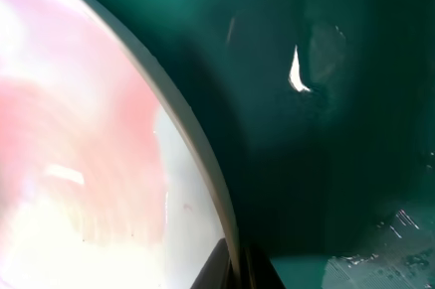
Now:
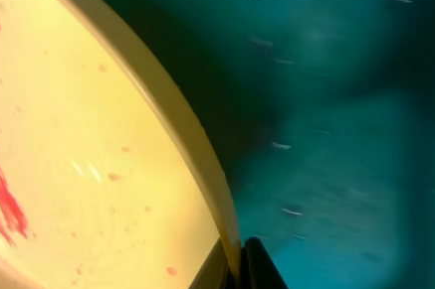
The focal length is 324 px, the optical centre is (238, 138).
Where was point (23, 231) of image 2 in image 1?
out of view
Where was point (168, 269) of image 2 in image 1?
out of view
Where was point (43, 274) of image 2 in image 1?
out of view
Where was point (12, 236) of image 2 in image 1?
out of view
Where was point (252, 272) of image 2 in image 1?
on the gripper
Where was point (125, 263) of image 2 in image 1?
out of view
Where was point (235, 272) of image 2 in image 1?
on the gripper
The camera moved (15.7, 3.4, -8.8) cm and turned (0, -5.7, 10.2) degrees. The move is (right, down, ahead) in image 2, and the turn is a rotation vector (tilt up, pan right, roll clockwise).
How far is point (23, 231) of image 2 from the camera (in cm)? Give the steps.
In image 1: out of view, so can't triangulate
Depth by eye ~ 15.1 cm
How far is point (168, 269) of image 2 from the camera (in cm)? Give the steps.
In image 1: out of view, so can't triangulate
Depth by eye ~ 12.4 cm
